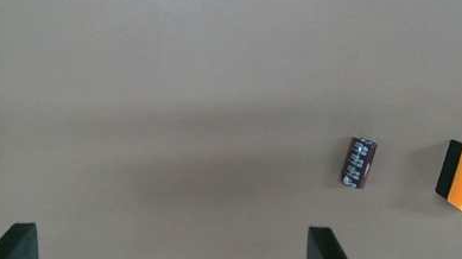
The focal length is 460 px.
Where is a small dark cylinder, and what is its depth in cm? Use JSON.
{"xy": [359, 160], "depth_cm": 59.5}
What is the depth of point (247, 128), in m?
0.611
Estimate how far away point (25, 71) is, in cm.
59.8
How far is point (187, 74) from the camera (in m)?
0.602
